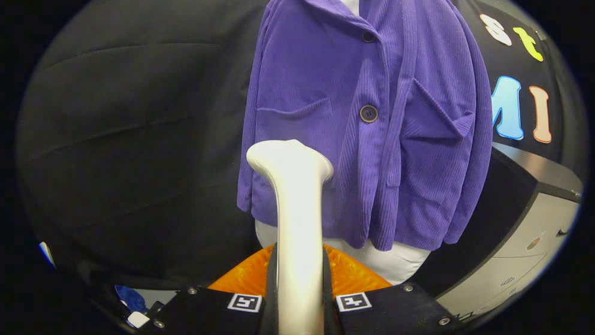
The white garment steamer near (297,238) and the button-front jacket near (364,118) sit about 17 cm from each other.
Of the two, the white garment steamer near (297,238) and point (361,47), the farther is point (361,47).
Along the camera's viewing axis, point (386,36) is 17 cm out.
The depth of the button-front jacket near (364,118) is 22 cm.
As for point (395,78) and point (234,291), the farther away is point (395,78).
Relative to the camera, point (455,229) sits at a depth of 21 cm.
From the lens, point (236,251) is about 102 cm away.
